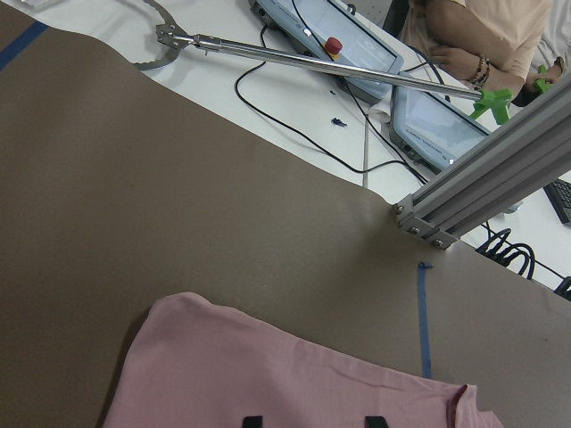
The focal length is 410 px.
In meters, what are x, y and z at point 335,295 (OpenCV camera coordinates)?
(0.041, 0.065, 0.342)

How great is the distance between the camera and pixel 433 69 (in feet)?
3.25

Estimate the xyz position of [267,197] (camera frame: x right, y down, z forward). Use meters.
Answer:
(-0.016, -0.017, 0.363)

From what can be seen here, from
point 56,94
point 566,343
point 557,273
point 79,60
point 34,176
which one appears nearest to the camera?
point 34,176

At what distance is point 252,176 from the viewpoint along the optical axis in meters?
0.37

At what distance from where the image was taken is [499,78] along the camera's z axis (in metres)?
1.24

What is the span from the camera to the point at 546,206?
2.943ft

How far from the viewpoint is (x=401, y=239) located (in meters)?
0.42

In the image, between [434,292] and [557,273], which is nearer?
[434,292]

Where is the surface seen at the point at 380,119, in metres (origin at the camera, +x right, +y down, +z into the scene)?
(0.171, -0.175, 0.751)

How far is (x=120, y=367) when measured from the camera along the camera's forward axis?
0.24 m

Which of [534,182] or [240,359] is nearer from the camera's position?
[240,359]

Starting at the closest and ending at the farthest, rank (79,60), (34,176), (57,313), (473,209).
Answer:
1. (57,313)
2. (34,176)
3. (79,60)
4. (473,209)

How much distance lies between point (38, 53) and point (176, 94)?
108 millimetres

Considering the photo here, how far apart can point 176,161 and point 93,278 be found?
4.64 inches

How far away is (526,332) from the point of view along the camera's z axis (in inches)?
17.72

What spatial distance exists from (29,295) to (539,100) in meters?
0.38

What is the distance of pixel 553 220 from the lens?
87.6 cm

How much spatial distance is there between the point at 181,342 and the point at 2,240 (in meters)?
0.12

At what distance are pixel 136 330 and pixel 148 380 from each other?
31 millimetres

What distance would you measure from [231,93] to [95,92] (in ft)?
0.91

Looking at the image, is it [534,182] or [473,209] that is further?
[473,209]

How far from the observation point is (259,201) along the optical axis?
1.168 ft
